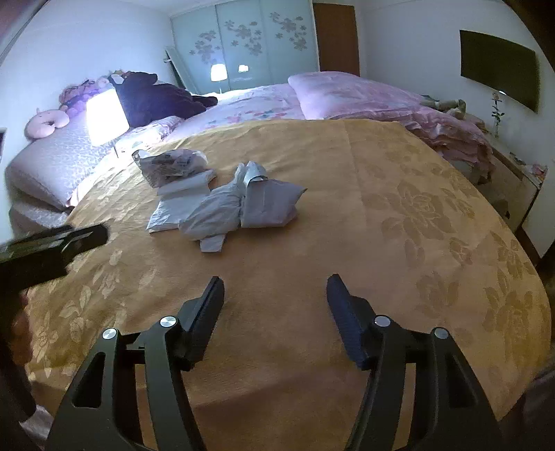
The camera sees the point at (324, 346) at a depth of 0.10 m.
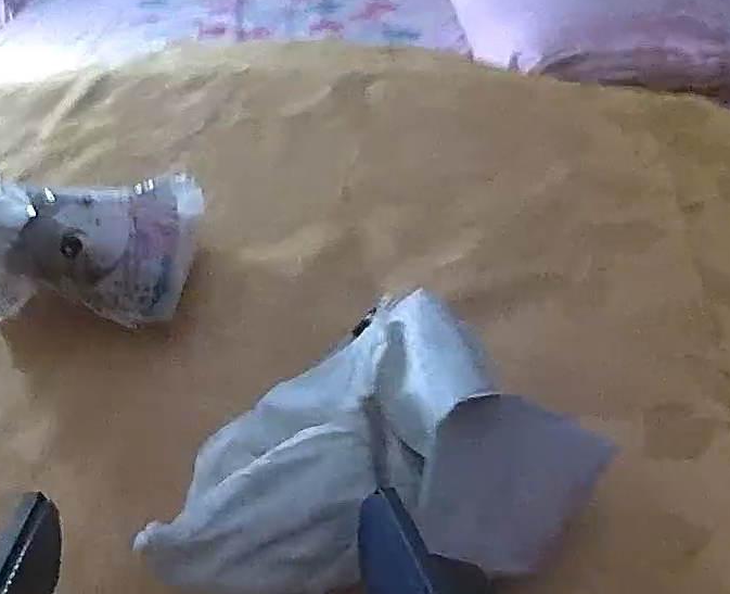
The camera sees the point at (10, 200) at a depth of 0.17 m.
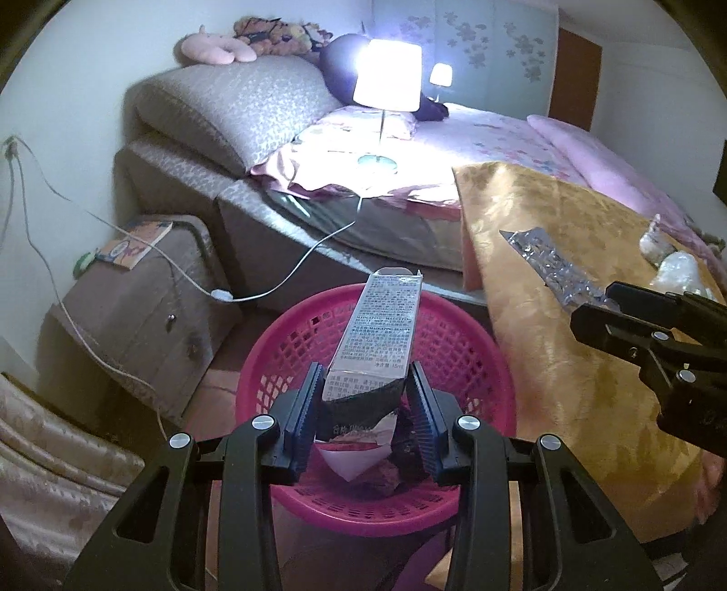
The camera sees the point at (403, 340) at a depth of 0.12 m.
